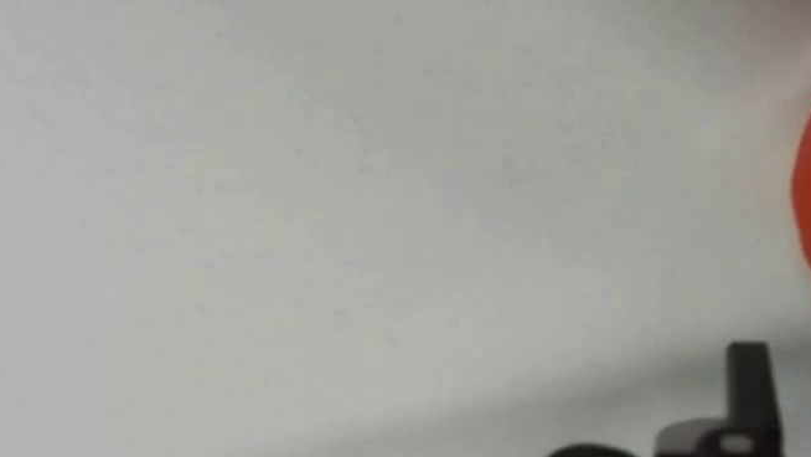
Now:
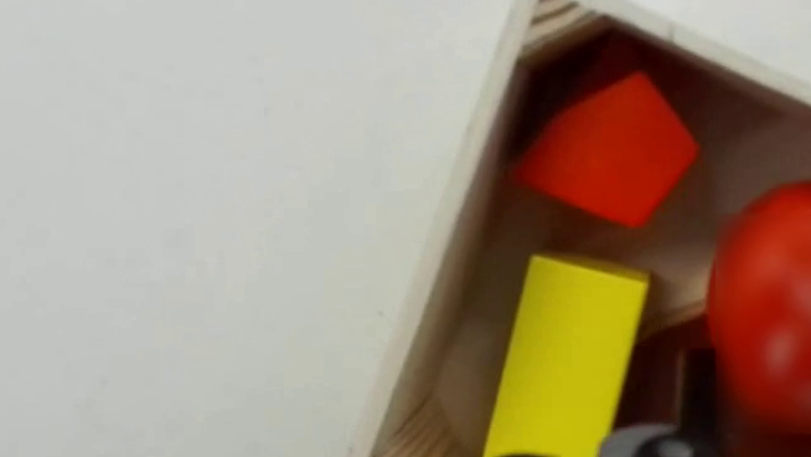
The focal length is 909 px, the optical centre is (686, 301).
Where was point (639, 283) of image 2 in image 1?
moved
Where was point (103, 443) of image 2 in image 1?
out of view
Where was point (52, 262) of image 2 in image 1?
out of view
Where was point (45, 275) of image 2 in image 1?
out of view
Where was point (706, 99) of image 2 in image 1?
out of view
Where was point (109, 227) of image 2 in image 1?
out of view
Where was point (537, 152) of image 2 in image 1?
out of view
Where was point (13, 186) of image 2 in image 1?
out of view
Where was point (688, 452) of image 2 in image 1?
on the gripper
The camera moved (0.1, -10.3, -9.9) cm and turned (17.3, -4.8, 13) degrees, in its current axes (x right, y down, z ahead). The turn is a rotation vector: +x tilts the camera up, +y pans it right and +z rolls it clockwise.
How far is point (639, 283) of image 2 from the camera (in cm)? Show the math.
Same point in image 1: it moved, so can't triangulate
Depth ~ 22.4 cm
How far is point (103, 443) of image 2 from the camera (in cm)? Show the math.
Same point in image 1: out of view, so can't triangulate
Depth ~ 25.9 cm
